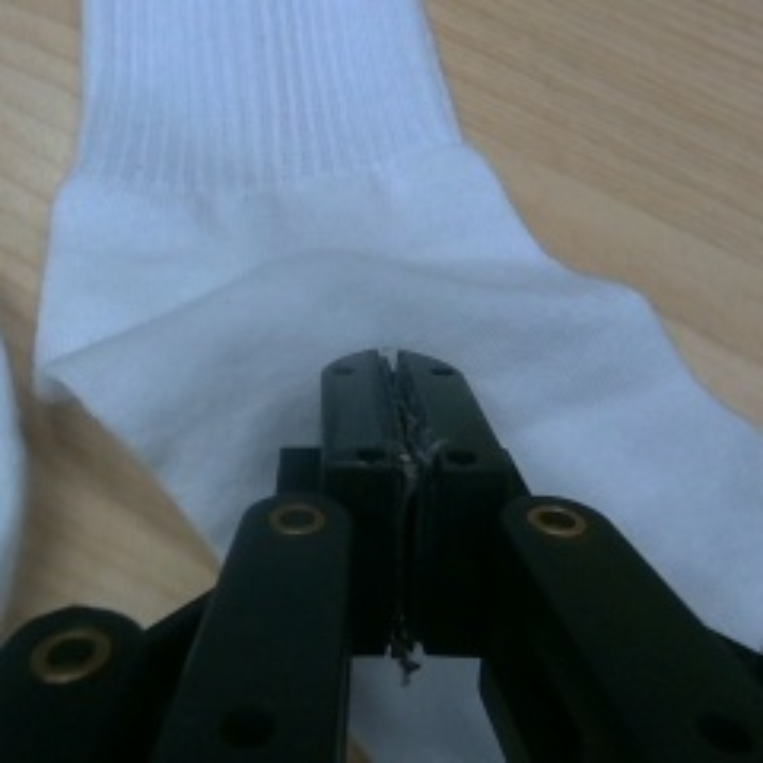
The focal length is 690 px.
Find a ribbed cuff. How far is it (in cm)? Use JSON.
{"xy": [281, 90], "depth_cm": 13.7}
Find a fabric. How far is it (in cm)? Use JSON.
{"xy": [287, 230], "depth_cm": 12.0}
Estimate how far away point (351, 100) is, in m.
0.14
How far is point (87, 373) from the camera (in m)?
0.11
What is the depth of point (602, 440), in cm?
9.9
